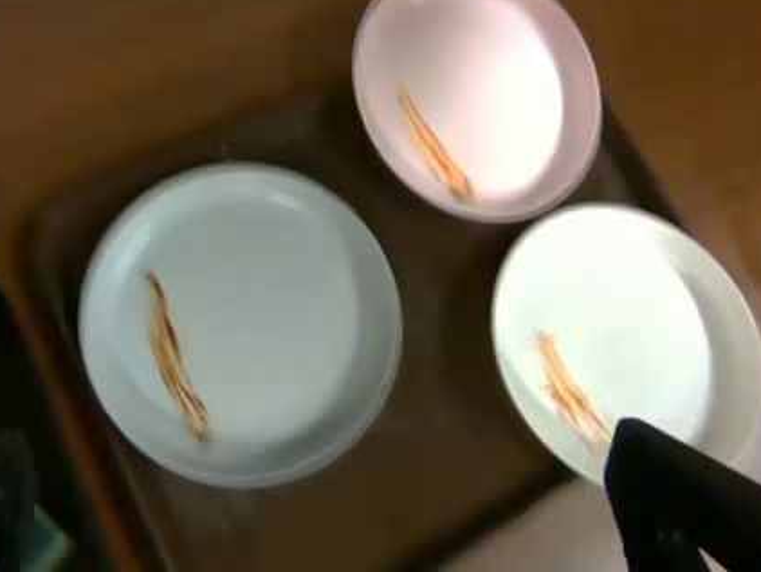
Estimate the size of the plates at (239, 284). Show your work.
Physical size ~ 19.5 cm
Endpoints: (239, 163), (239, 488)
Size in pixels = 488 - 163 = 325 px
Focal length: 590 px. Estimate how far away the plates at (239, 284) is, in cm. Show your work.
Depth = focal length * physical size / size in pixels = 590 * 19.5 / 325 = 35.4 cm
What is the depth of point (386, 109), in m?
0.404
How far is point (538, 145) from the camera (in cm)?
43.5
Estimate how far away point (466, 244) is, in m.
0.408
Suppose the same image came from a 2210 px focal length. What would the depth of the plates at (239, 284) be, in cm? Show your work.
Depth = focal length * physical size / size in pixels = 2210 * 19.5 / 325 = 132.6 cm
